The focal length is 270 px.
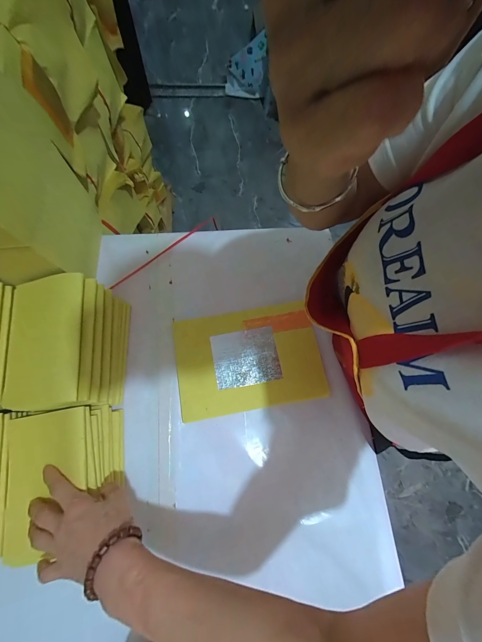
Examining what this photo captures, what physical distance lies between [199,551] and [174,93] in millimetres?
2563

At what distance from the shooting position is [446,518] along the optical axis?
46.48 inches

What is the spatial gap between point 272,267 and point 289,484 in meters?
0.35

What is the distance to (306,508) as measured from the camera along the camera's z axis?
0.38m

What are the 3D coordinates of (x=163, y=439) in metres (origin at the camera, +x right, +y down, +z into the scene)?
(-0.118, 0.180, 0.406)

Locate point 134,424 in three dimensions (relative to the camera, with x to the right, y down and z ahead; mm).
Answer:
(-163, 158, 409)

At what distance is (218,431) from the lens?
1.372 ft

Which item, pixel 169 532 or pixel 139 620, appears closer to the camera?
pixel 139 620

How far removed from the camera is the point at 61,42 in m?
0.51

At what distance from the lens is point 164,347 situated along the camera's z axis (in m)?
0.45

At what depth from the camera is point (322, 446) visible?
1.360ft

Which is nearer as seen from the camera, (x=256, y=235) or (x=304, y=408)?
(x=304, y=408)

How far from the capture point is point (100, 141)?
61.7 cm

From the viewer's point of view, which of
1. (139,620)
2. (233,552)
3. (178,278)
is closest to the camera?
(139,620)

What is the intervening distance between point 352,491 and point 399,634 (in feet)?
0.83

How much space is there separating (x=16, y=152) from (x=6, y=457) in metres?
0.42

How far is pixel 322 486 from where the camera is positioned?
0.39 metres

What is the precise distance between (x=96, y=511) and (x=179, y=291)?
0.33 meters

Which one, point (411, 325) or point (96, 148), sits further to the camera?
point (96, 148)

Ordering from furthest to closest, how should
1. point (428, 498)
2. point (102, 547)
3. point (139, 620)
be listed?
point (428, 498) → point (102, 547) → point (139, 620)

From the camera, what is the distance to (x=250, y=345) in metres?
0.45

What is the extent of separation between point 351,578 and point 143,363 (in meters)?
0.41

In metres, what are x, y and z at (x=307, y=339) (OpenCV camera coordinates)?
(0.110, 0.030, 0.452)
